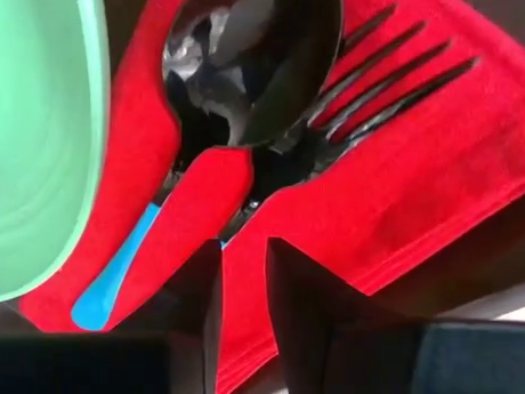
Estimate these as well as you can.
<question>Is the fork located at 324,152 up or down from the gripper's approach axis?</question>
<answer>For pointing at the fork located at 324,152, the required vertical shift in the gripper's own frame is up.</answer>
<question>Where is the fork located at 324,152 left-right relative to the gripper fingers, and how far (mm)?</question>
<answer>Compared with the fingertips, the fork located at 324,152 sits off to the side by 25 mm right.</answer>
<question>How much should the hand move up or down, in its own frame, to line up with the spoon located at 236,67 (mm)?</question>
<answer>For the arm to point straight at the spoon located at 236,67, its up/down shift in the tool frame is 52 mm up.</answer>
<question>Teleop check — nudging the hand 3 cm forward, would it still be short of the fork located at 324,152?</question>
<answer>No</answer>
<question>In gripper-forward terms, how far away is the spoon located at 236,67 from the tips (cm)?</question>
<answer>Depth-wise, along the approach, the spoon located at 236,67 lies in front of the fingers by 1.2 cm.</answer>
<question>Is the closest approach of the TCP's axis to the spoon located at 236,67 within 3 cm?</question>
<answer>No</answer>
